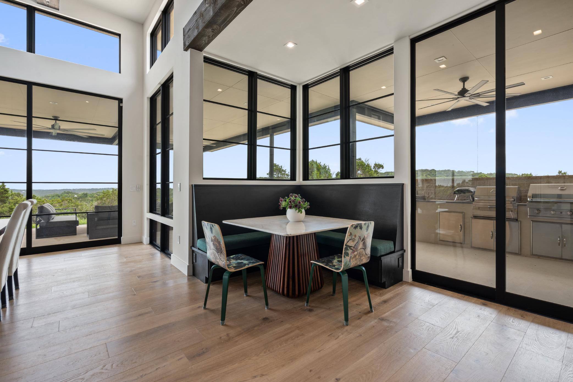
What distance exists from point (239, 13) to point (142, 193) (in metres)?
4.16

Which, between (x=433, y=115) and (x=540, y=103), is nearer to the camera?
(x=540, y=103)

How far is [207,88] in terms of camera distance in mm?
3758

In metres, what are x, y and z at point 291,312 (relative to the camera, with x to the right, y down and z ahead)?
(0.04, 1.10, 2.36)

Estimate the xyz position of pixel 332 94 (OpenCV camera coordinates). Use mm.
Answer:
(763, -1587, 4293)

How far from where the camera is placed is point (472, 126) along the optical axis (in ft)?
9.16

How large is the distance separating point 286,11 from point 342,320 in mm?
3123

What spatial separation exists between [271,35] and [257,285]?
3.06 metres

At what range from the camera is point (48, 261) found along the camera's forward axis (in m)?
3.96

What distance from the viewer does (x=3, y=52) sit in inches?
161

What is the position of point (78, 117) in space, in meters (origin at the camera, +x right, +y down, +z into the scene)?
(-3.81, -1.35, 4.79)

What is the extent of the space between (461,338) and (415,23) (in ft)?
10.4

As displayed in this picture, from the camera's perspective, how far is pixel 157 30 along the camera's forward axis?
16.5 ft

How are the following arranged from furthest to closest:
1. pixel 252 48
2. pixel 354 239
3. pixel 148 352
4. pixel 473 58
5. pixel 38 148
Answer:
pixel 38 148 > pixel 252 48 > pixel 473 58 > pixel 354 239 > pixel 148 352

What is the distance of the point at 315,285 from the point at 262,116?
2.85 meters

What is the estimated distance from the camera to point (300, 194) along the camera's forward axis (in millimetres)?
4523

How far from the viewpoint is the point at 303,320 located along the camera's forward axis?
221 centimetres

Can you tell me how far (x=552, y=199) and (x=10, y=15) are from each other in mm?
7649

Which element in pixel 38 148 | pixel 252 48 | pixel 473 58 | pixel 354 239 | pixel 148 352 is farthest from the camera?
pixel 38 148

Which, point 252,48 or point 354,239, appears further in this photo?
point 252,48

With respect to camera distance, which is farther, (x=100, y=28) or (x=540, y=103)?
(x=100, y=28)

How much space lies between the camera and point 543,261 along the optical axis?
7.61 feet

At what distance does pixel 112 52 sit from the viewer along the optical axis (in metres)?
5.13
